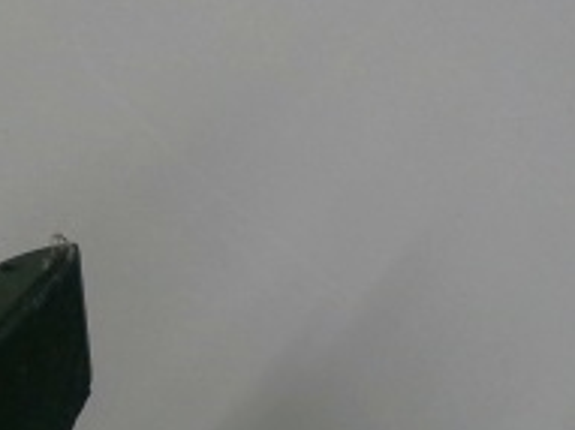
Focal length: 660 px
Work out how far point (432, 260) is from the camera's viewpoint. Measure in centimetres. The depth of point (432, 260) is 16.8 centimetres.
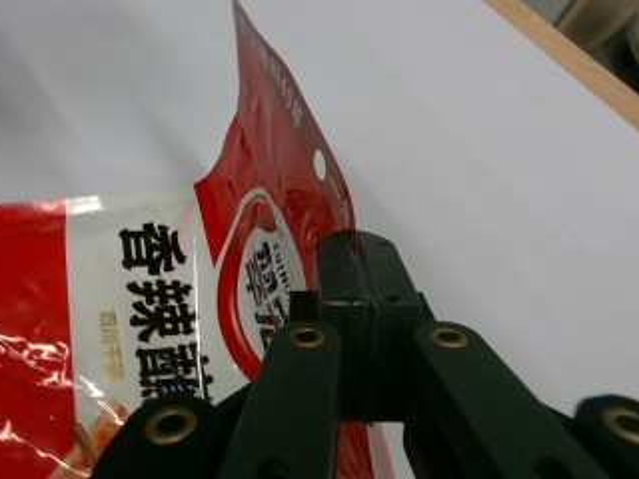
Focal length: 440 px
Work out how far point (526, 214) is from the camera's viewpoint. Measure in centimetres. The depth of point (526, 214) is 25.8 centimetres.
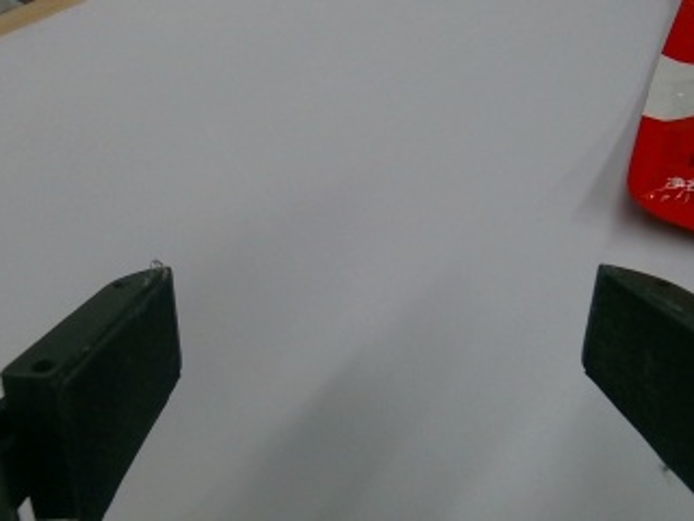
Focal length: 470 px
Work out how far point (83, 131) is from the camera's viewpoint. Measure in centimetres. The depth of point (83, 131) is 23.8 centimetres.
